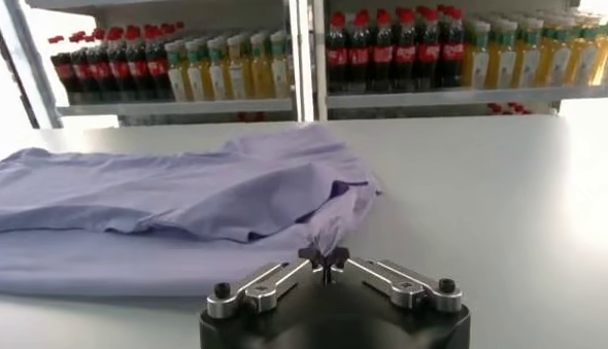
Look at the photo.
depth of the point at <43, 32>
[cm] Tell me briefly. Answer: Looks like 181.9 centimetres.
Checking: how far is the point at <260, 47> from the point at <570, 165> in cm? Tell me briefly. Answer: Somewhere around 93.1 centimetres.
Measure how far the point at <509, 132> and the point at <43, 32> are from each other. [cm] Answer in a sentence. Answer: It comes to 224.6 centimetres.
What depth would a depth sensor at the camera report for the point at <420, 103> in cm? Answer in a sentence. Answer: I'd say 105.3 centimetres.
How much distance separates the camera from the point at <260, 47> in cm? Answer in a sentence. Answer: The camera is 109.8 centimetres from the point at <260, 47>.
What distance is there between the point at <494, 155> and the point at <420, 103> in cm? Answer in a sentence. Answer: I'd say 65.7 centimetres.
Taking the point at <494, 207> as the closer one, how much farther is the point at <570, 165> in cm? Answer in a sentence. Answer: The point at <570, 165> is farther by 6.7 centimetres.
